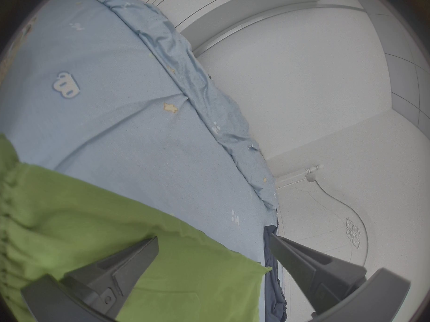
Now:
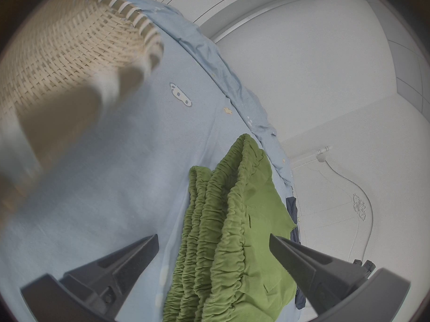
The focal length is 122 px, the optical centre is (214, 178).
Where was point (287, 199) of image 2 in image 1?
[265, 228]
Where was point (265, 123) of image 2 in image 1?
[240, 133]
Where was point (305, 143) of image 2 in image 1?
[293, 161]
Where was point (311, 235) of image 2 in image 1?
hidden
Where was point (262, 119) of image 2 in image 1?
[237, 128]
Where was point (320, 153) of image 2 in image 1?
[309, 171]
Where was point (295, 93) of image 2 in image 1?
[285, 108]
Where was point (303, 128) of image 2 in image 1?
[292, 145]
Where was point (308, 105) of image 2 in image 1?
[298, 121]
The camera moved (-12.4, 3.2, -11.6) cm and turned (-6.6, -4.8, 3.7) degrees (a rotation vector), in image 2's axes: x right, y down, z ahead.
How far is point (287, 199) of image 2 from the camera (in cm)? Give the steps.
Same point in image 1: (265, 228)
Lens distortion: too large to triangulate
Depth by eye ≈ 62.0 cm
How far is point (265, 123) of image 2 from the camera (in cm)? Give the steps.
Same point in image 1: (240, 133)
Lens distortion: too large to triangulate
Depth by eye ≈ 56.3 cm
